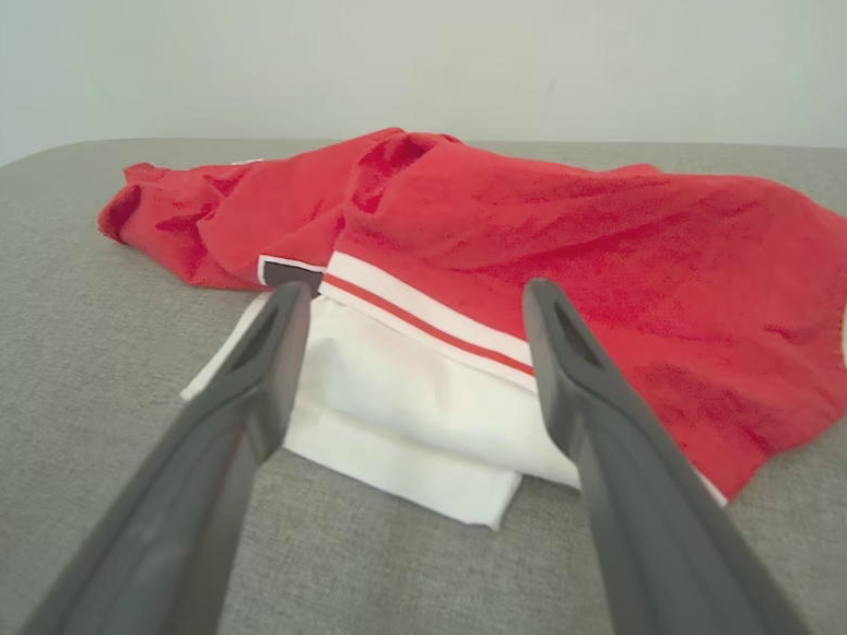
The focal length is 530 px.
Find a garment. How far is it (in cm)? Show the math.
Location: (719, 278)
Edge pixels: (458, 518), (507, 157)
Size in the image = √((507 − 458)² + (518 − 157)²) = 364 px
Physical size ≈ 12.6 cm
Depth = focal length × physical size ÷ size in the image = 530 × 12.6 ÷ 364 = 18.3 cm
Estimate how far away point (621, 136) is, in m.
0.54
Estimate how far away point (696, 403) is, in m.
0.17
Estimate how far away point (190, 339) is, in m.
0.25
